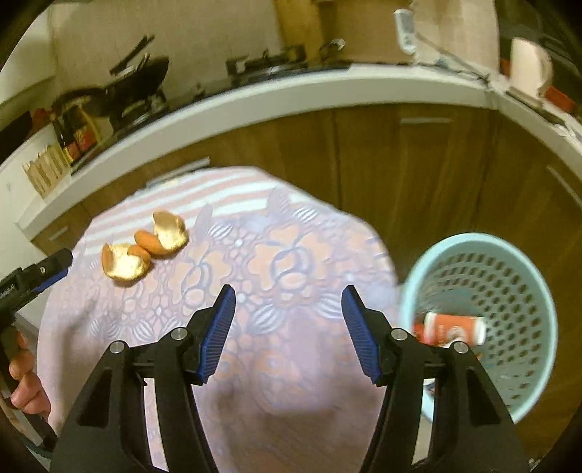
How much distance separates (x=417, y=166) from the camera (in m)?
0.435

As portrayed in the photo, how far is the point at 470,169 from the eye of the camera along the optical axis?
438 millimetres

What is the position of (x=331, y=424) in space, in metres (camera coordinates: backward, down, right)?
(-0.115, 0.132, 0.029)

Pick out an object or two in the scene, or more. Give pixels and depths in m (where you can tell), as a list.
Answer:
- white kettle [527,65]
- cloth [273,254]: 0.218 m
- orange can [451,327]: 0.301 m
- white counter [291,95]: 0.294 m
- light-blue perforated basket [473,239]: 0.236 m

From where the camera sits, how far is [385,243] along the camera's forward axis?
62.0cm

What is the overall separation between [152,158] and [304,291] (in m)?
0.343

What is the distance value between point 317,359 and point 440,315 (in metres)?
0.325

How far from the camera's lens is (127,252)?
0.234 m

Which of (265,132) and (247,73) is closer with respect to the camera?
(265,132)

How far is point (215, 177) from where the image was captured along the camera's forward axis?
12.65 inches

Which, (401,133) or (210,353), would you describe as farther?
(401,133)

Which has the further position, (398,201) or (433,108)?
(398,201)

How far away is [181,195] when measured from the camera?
1.031 ft

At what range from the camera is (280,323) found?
0.173 metres

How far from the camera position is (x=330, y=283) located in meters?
0.190

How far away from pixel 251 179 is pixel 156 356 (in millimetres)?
272

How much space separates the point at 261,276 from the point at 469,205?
639 millimetres

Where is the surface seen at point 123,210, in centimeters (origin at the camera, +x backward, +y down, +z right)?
(-33.4, -4.9, -31.2)
